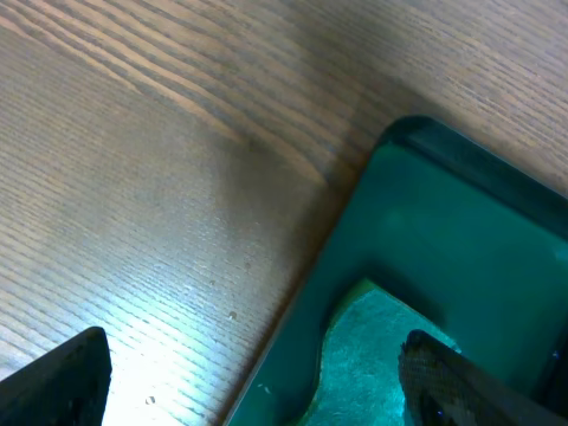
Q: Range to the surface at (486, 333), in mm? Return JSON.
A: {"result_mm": 264}
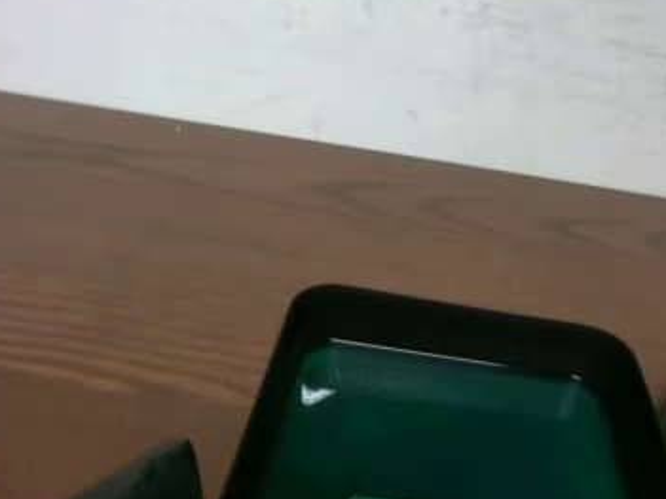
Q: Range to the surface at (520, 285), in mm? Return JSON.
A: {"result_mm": 434}
